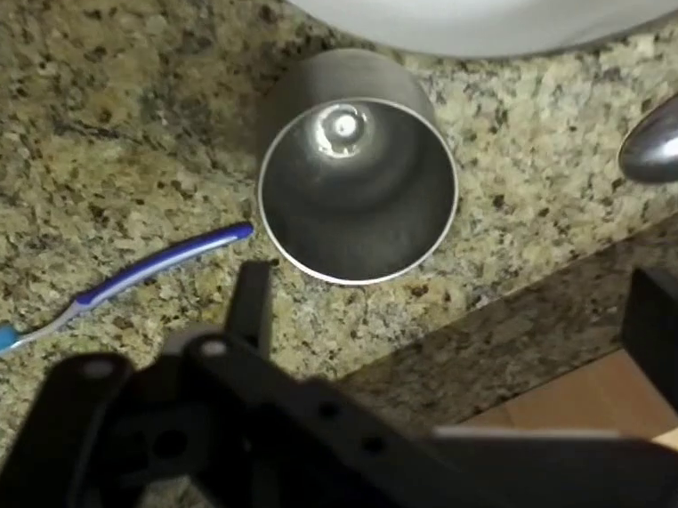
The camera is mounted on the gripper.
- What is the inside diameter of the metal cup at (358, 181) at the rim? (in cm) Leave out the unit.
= 7.5
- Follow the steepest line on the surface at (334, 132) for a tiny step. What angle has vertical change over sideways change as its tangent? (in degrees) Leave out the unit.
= 14
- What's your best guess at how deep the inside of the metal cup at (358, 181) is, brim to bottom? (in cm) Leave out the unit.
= 9.5
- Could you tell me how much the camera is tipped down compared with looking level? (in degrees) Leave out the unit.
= 63
